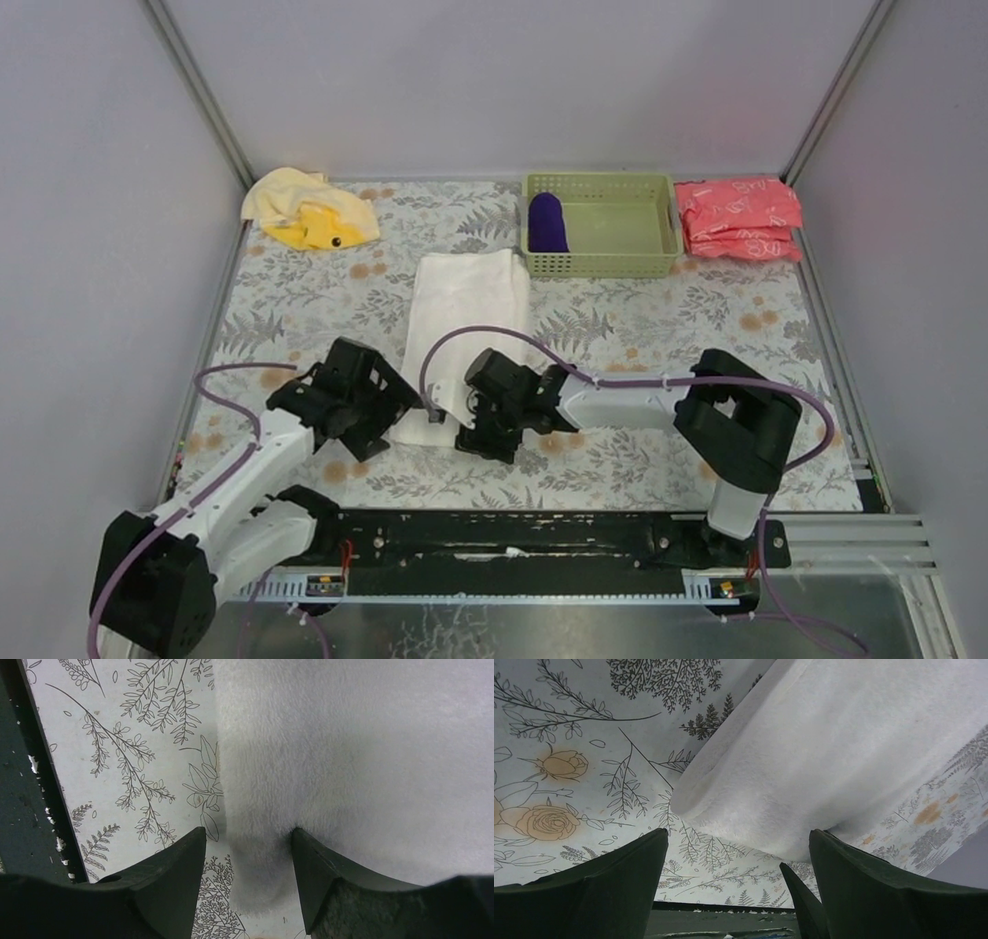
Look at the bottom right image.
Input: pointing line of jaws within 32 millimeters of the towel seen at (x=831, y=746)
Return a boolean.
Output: False
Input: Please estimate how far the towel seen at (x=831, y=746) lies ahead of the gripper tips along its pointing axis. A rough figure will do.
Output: Approx. 6 centimeters
